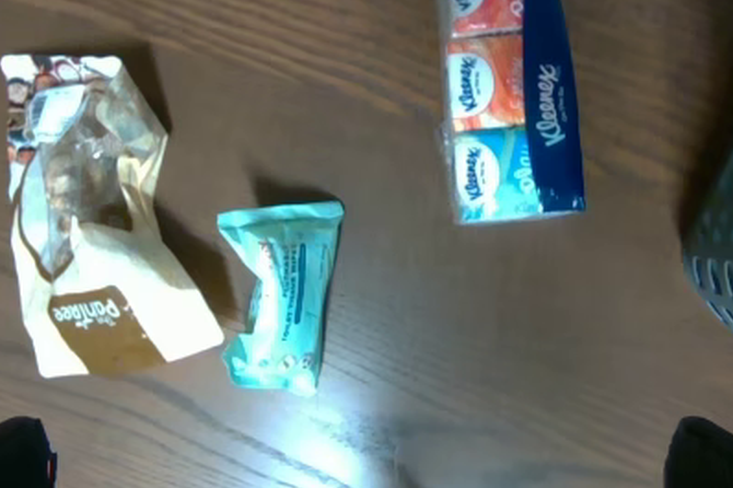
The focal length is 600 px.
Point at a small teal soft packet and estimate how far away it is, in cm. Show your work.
Position in the image: (282, 238)
Edges: (280, 207), (288, 389)
Span in pixels = sqrt((288 - 280)**2 + (389 - 207)**2) = 182 px
Physical span ~ 11.9 cm
Depth = focal length * physical span / span in pixels = 600 * 11.9 / 182 = 39.2 cm
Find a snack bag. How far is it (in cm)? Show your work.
Position in the image: (118, 317)
Edges: (46, 56), (135, 369)
Span in pixels = sqrt((135 - 46)**2 + (369 - 56)**2) = 325 px
Physical span ~ 22.6 cm
Depth = focal length * physical span / span in pixels = 600 * 22.6 / 325 = 41.7 cm
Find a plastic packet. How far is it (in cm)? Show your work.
Position in the image: (511, 115)
Edges: (444, 68), (569, 57)
Span in pixels = sqrt((569 - 444)**2 + (68 - 57)**2) = 125 px
Physical span ~ 7.0 cm
Depth = focal length * physical span / span in pixels = 600 * 7.0 / 125 = 33.6 cm
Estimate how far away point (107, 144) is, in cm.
39.1
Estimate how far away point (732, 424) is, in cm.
38.8
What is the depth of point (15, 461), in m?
0.087
